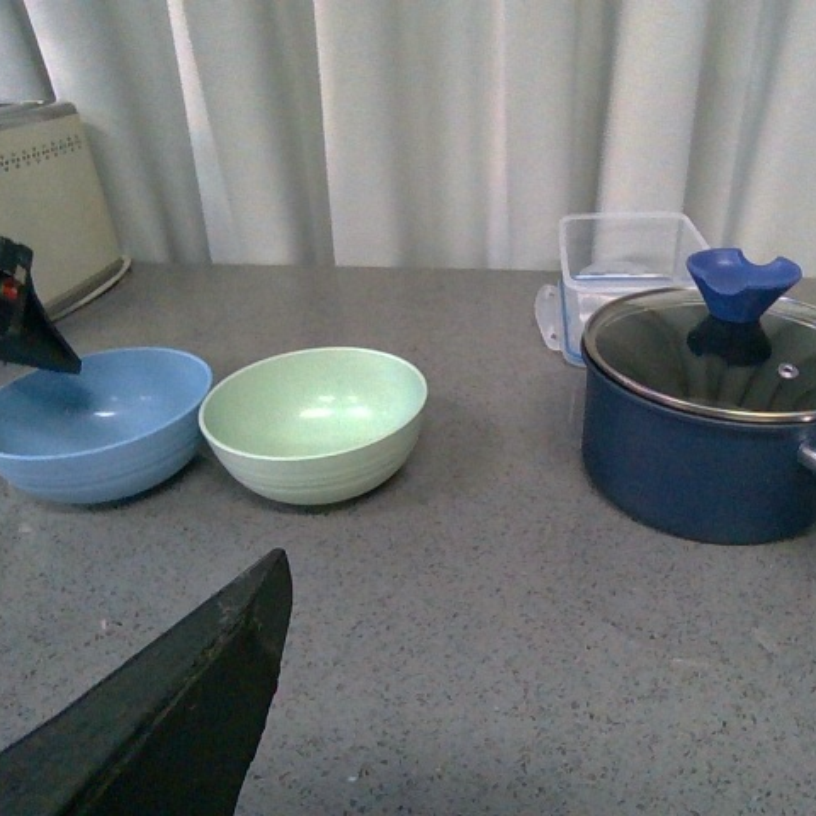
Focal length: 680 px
[INFO] measured fingertip distance to the round pale mint-green matte bowl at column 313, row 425 (m): 0.387
